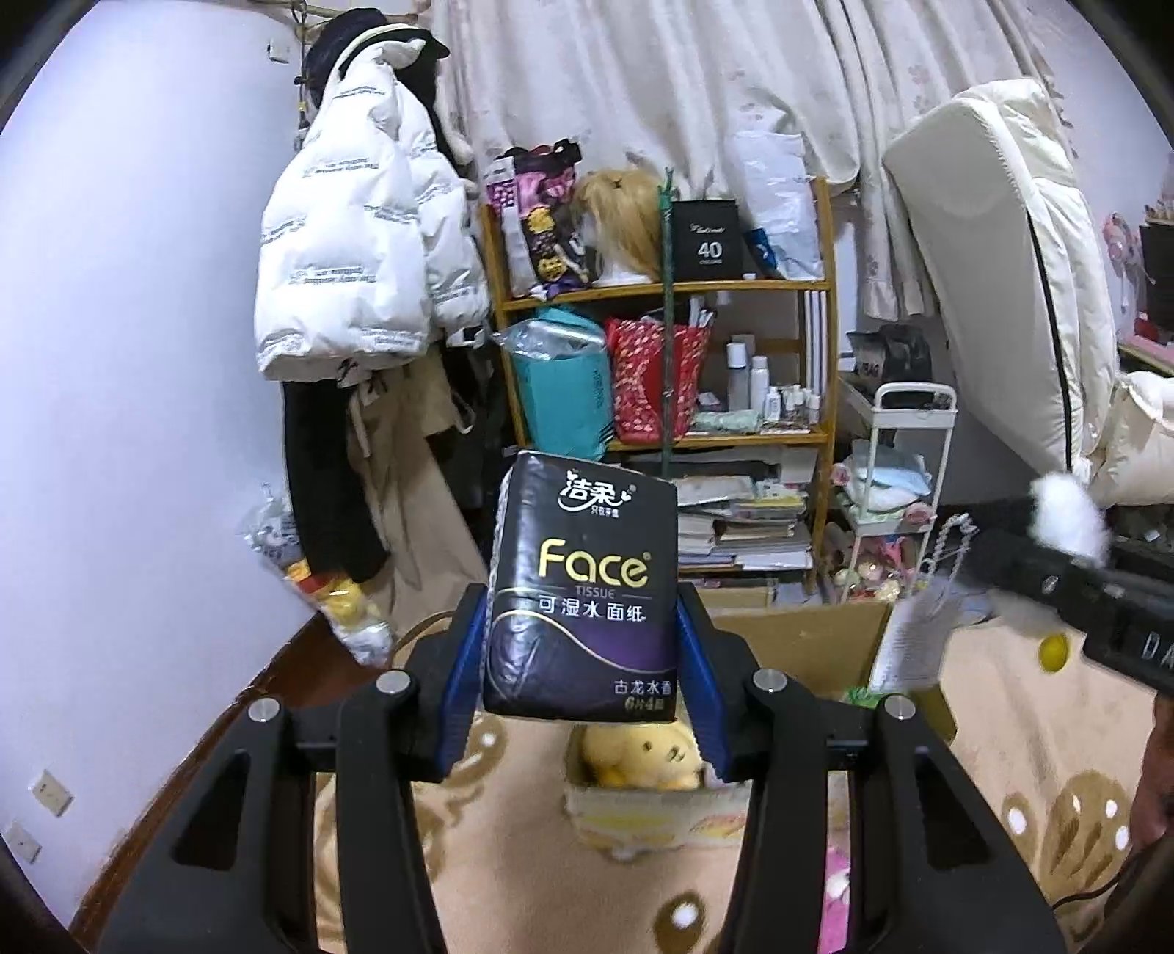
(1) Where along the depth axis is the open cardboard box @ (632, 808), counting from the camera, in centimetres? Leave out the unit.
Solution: 20.4
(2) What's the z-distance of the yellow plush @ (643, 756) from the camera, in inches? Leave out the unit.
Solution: 9.9
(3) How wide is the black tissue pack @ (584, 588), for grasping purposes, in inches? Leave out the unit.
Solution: 1.8
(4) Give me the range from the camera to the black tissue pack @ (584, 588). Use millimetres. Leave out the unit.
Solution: 100
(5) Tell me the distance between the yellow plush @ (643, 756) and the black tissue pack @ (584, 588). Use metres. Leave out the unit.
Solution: 0.220
